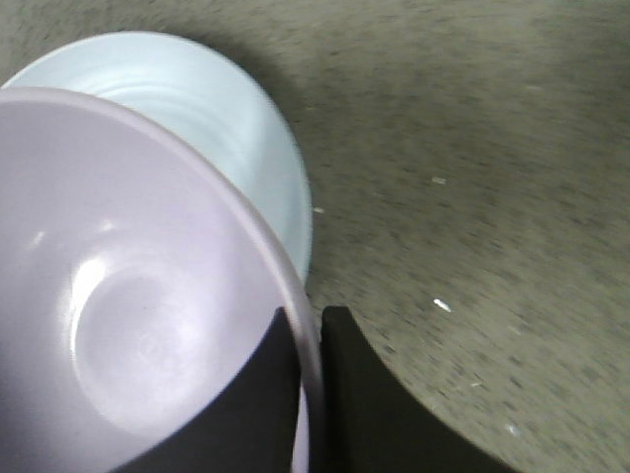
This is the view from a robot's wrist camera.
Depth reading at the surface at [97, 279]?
6.1 inches

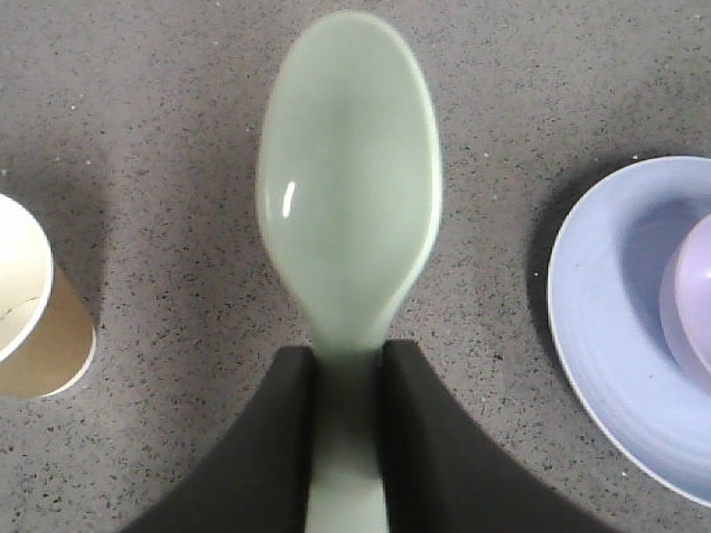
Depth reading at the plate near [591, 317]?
16.2 inches

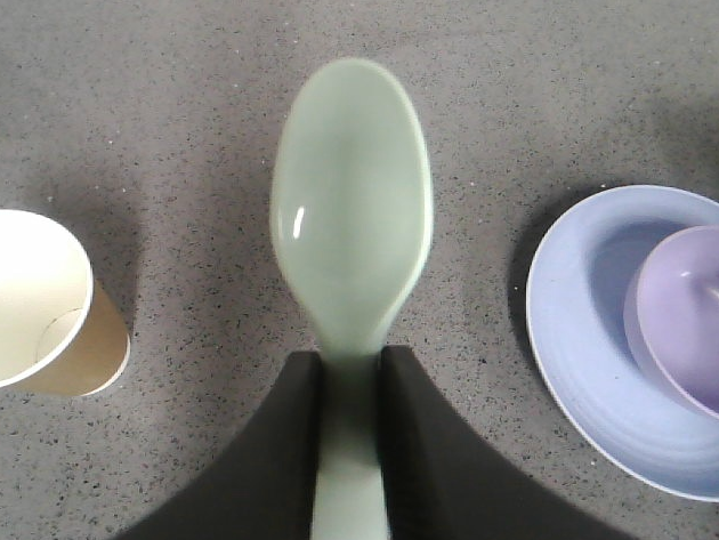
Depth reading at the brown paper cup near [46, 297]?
13.8 inches

